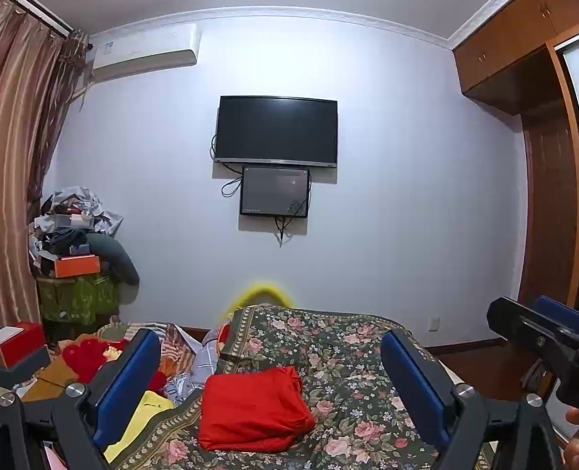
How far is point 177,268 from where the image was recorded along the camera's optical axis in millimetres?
1663

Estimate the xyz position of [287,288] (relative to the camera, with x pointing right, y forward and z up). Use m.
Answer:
(-0.013, 1.719, -0.331)

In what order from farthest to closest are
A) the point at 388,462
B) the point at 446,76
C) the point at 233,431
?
the point at 446,76
the point at 233,431
the point at 388,462

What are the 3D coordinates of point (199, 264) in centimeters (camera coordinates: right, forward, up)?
(-56.0, 167.2, -18.2)

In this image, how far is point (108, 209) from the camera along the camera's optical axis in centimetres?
160.0

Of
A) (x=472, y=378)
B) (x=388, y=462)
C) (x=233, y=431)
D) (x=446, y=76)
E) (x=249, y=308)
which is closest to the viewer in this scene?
(x=388, y=462)

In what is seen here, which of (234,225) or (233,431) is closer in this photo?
(233,431)

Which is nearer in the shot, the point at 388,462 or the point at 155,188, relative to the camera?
the point at 388,462

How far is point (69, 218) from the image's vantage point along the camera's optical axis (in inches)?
50.61

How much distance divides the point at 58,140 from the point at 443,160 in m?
2.85

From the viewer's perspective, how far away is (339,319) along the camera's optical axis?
104.0cm

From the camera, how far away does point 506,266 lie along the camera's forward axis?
6.051 feet

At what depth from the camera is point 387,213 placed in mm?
1738

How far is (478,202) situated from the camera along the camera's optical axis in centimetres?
178.8

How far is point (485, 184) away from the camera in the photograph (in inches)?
70.31

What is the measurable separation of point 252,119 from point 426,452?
1.70 meters

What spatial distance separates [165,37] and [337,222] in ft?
5.65

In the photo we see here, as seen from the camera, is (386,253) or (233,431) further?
(386,253)

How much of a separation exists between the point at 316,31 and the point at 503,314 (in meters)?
2.14

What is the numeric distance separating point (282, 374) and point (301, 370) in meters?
0.15

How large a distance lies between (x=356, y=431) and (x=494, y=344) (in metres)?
2.25

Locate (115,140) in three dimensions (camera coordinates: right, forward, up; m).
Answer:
(-1.173, 1.579, 0.680)

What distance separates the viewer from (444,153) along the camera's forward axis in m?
1.75
